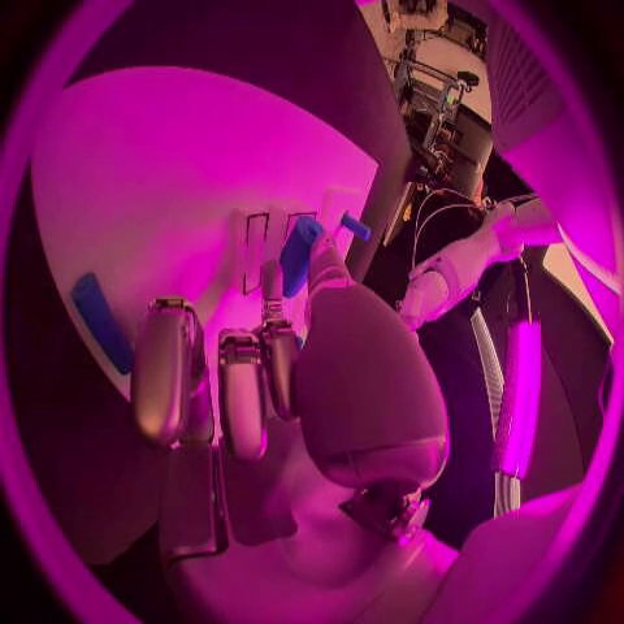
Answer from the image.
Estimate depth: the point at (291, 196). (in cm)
13.7 centimeters.

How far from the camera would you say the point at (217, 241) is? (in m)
0.101 meters.

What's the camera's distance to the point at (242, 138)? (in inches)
3.1 inches.

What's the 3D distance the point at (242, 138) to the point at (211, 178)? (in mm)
26 millimeters.

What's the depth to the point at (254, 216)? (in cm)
10.6 centimeters.

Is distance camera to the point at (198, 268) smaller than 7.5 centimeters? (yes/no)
No.

